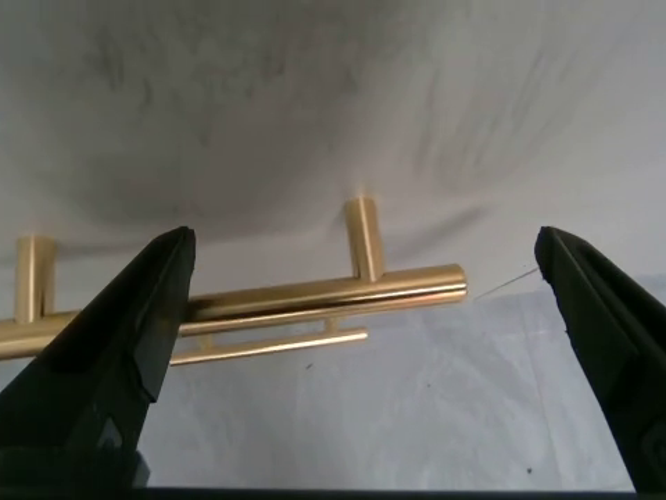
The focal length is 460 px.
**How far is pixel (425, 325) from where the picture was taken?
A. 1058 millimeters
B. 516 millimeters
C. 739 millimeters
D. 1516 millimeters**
B.

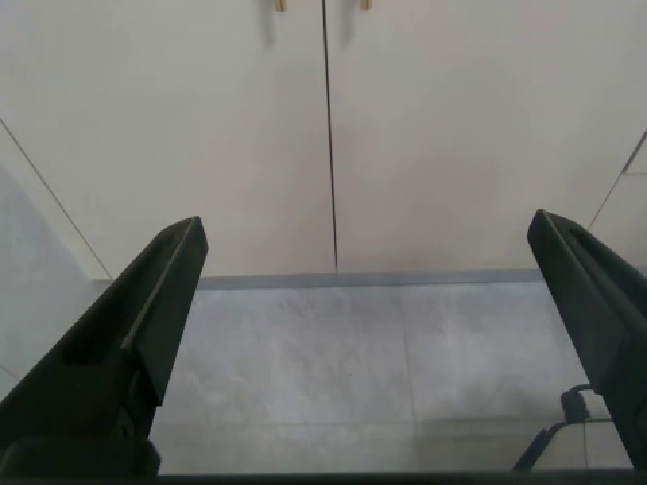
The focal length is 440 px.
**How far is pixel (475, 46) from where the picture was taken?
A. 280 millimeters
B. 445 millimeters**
B.

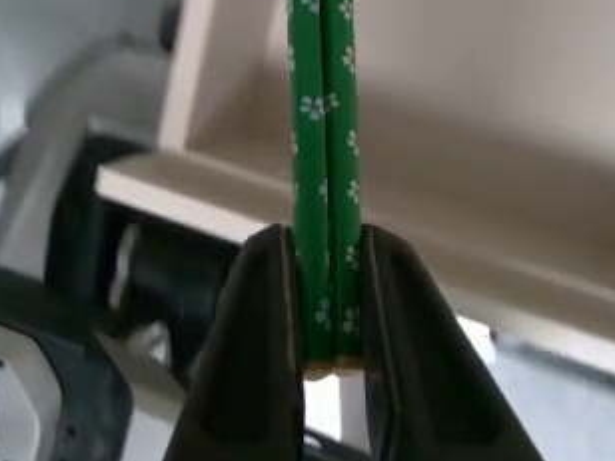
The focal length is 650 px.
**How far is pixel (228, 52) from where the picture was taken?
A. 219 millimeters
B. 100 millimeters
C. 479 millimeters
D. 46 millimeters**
C.

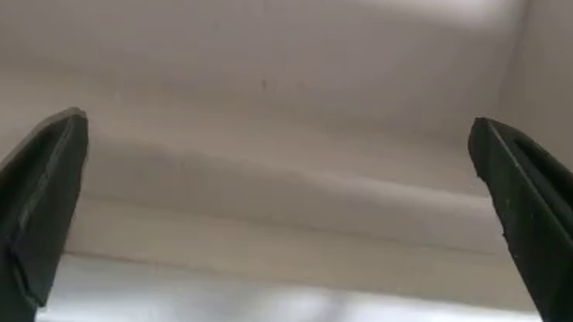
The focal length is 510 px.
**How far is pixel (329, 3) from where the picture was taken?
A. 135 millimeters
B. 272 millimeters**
B.

